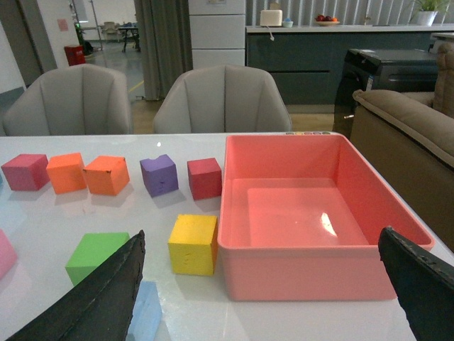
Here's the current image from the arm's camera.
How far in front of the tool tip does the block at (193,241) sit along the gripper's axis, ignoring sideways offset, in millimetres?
208 mm
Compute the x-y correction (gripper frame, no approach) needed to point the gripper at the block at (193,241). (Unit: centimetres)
Left by 5.5 cm, down by 19.9 cm
